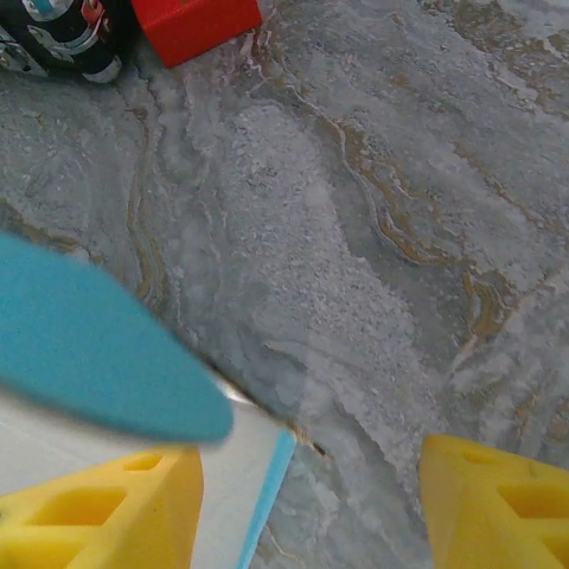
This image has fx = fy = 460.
The vertical component of the red block at (192,24)'s offset from the gripper axis, in the wrist image, is 3.7 inches up.
The side of the gripper that the paper box at (56,332) is on is the left.
Seen from the wrist camera, the red block at (192,24) is offset from the fingertips by 2.3 inches to the left.
